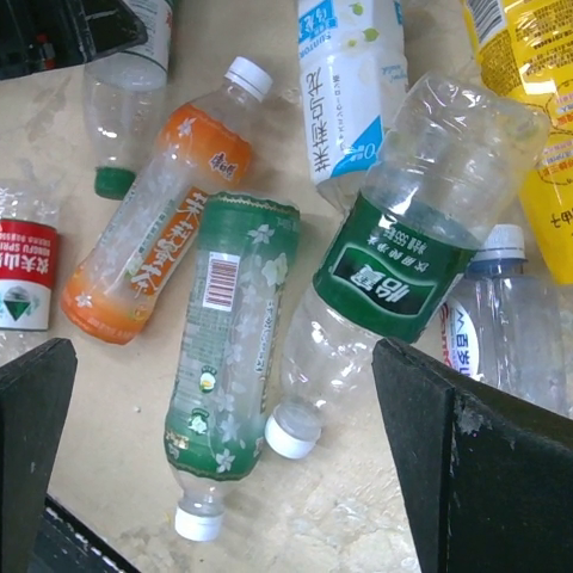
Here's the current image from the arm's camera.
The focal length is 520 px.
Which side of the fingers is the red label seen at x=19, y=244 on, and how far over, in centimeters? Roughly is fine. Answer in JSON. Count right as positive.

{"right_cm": -17}

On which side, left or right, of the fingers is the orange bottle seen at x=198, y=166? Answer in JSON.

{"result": "left"}

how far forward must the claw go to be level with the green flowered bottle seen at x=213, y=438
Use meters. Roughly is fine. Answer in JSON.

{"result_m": 0.04}

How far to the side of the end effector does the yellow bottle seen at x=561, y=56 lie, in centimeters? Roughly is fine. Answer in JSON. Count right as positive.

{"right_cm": 15}

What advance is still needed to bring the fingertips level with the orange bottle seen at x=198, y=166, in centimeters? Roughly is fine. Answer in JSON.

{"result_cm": 19}

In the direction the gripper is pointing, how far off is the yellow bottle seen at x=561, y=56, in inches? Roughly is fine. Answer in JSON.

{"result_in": 6}

